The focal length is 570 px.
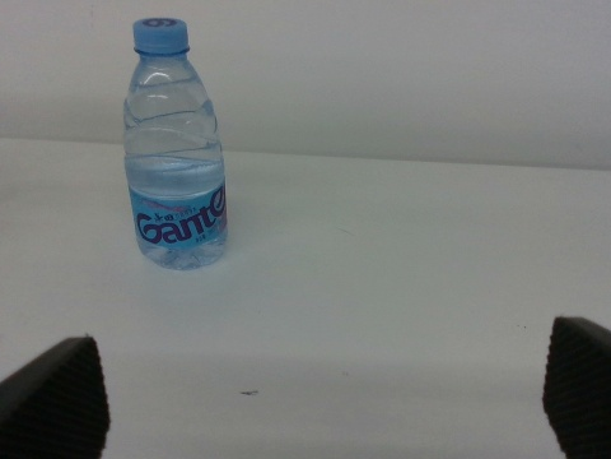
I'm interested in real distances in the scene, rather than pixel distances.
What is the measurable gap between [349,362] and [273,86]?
14.11 inches

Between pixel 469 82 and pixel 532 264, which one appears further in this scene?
pixel 469 82

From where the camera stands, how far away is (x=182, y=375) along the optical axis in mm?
329

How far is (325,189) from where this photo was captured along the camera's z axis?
53.3 cm

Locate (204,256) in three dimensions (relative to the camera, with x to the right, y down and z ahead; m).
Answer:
(-0.071, 0.019, 0.400)

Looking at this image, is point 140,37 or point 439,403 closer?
point 439,403

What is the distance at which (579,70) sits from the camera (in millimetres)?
605

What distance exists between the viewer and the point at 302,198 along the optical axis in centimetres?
51.5

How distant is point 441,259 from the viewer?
445 mm

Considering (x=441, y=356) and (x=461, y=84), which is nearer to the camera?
(x=441, y=356)

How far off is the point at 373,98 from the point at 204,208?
308mm

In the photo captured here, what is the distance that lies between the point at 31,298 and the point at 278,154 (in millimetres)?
293

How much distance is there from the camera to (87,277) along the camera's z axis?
1.311 ft

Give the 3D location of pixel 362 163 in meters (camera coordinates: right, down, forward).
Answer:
(0.058, -0.067, 0.589)

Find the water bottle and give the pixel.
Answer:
(176, 153)

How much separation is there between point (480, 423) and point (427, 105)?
39.3cm

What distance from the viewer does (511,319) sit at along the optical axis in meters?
0.390

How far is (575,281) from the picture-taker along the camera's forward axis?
1.420ft
